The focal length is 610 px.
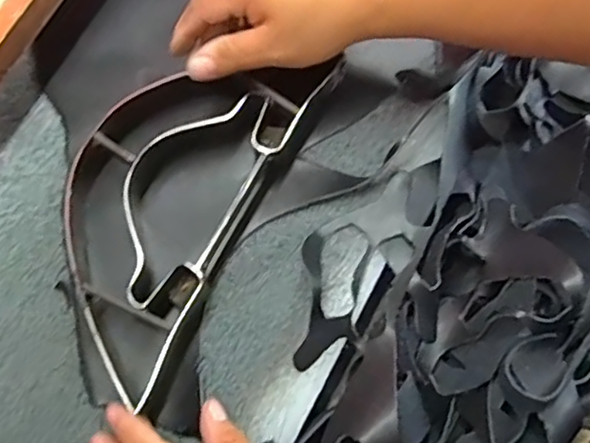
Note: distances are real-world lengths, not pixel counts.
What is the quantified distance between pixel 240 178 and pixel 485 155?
0.179 meters

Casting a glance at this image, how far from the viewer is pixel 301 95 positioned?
407 mm

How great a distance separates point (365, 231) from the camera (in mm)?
411

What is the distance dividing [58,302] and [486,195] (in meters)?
0.296

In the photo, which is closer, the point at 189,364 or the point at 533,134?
the point at 189,364

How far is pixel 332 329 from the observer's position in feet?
1.258

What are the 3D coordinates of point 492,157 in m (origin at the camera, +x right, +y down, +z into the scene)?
(0.144, -0.046, 0.443)

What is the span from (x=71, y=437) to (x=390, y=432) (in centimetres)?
19.5

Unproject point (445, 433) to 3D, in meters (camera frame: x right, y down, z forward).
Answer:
(0.092, 0.130, 0.366)

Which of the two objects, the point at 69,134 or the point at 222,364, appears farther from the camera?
the point at 69,134

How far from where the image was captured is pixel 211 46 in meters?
0.383

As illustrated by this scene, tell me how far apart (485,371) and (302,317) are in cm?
11.8

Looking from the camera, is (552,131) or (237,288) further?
(552,131)

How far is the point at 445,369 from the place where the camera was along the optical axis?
0.386m

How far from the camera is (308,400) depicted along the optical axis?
37.8 cm

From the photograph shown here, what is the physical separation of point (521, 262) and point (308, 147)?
16.3cm

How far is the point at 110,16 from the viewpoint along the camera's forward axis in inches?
18.66

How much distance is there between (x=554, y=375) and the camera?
14.17 inches

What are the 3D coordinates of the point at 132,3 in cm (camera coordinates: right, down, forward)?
(-12.5, -16.7, 47.6)

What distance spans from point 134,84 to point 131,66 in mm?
17

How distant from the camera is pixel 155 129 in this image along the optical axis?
0.430m
